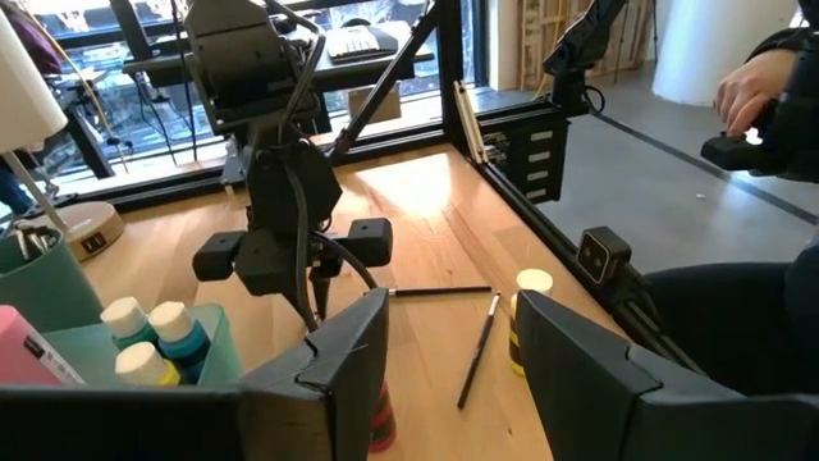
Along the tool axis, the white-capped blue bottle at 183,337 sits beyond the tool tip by 19 centimetres.
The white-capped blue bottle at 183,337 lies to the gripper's left.
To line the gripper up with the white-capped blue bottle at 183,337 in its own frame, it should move 20 centimetres to the left and 14 centimetres down.
